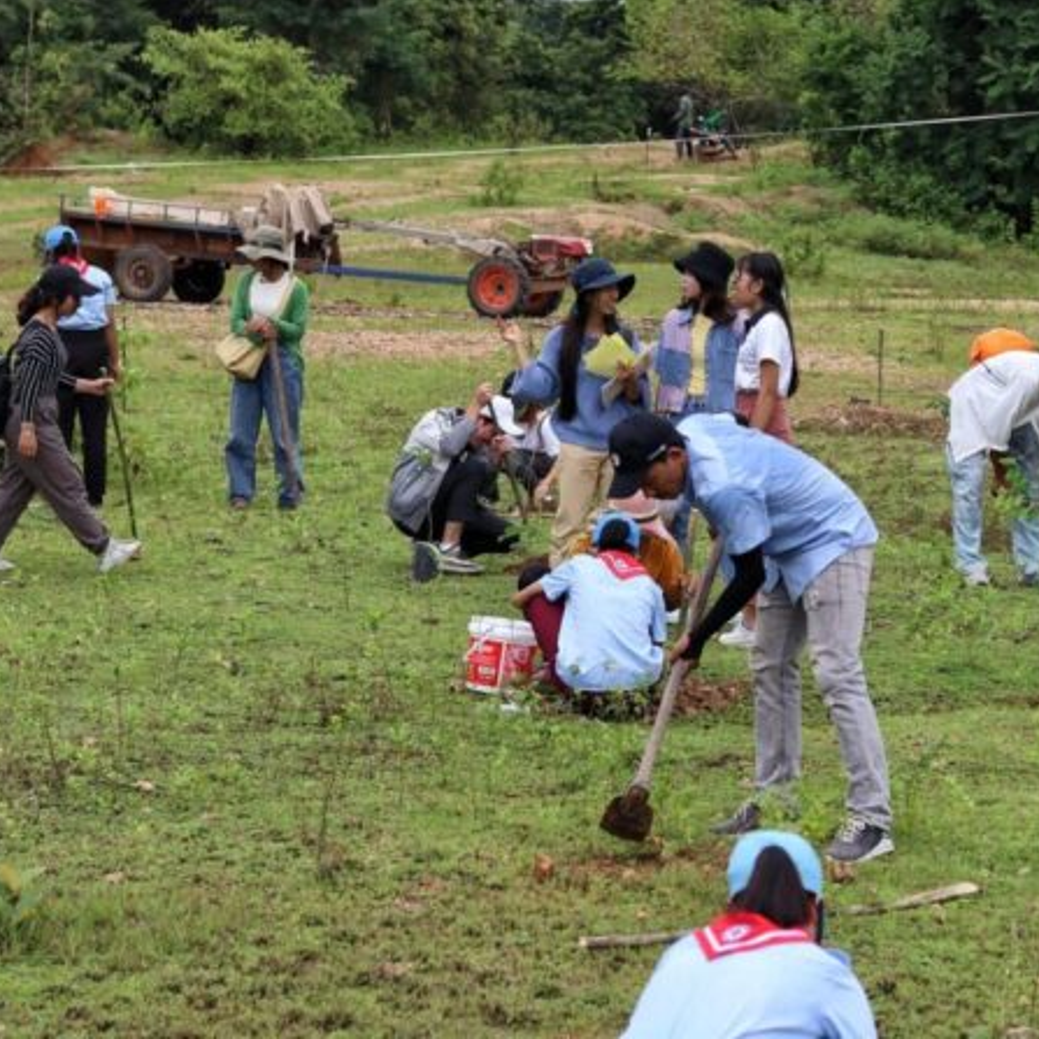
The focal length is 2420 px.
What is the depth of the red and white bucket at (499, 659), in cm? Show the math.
Opposite edges: (498, 616), (498, 694)
Physical span ≈ 32.0 cm
Apparent span = 694 - 616 = 78 px
Depth = focal length · physical span / apparent span = 2420 · 32.0 / 78 = 992.8 cm
